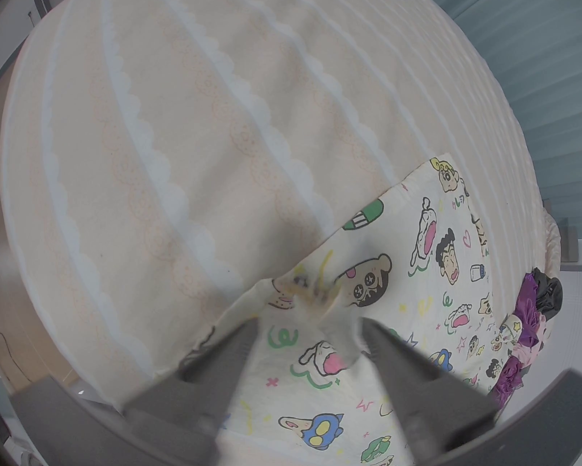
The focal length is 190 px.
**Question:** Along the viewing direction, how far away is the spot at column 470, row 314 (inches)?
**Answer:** 6.7 inches.

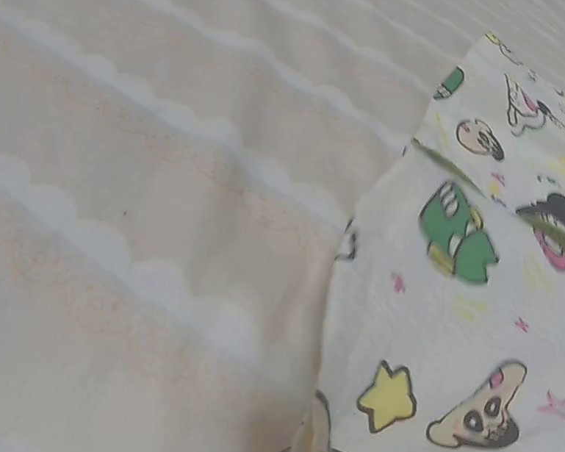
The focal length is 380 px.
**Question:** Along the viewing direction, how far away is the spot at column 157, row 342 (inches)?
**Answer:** 5.0 inches.

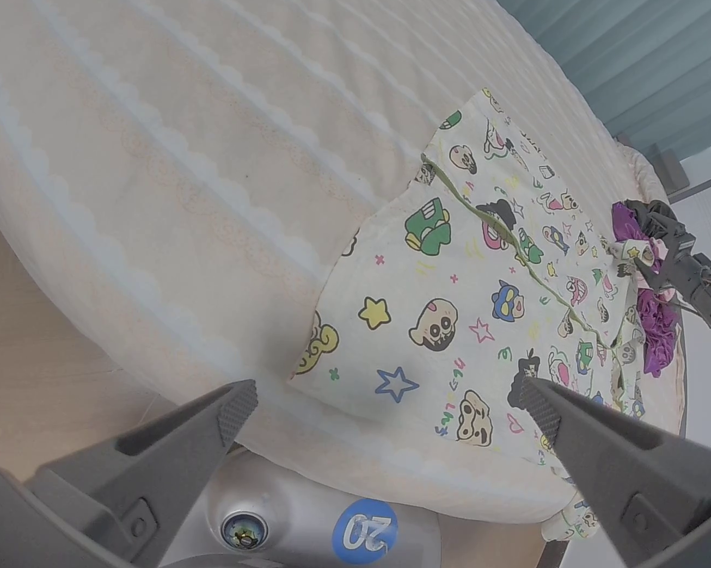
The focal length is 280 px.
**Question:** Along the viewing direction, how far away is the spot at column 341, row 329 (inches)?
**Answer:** 7.1 inches.

